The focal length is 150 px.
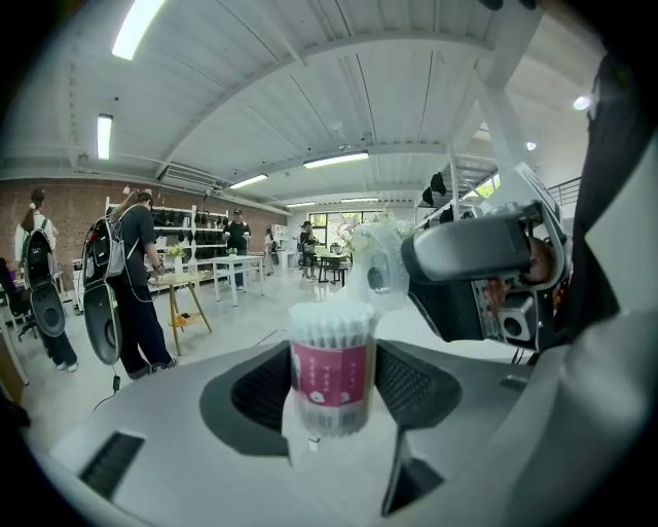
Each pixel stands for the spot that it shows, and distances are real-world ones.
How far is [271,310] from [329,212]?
3.536 meters

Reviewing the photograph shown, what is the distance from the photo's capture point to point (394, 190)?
3.954 m

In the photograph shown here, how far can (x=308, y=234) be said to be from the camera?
14.104ft

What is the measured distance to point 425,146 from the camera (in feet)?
6.677

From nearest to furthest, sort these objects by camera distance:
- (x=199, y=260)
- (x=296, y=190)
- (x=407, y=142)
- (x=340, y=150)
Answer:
(x=407, y=142) → (x=340, y=150) → (x=199, y=260) → (x=296, y=190)

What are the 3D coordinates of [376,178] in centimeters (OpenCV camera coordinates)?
(124.2, -228.0, 371.1)

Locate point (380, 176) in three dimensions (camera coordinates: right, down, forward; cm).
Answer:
(131.1, -226.6, 357.2)

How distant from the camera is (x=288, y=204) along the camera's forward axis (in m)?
4.922

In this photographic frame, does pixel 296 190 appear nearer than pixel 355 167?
No

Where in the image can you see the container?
(331, 374)

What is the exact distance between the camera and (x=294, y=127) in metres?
1.917

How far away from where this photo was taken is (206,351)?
1.150 metres

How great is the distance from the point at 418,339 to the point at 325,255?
371.6 cm

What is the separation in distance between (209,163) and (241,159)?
0.768m

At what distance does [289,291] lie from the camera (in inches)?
127.73

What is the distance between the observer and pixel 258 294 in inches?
116.56

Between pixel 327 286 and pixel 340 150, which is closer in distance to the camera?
pixel 340 150

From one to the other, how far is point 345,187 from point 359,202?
2.109 feet
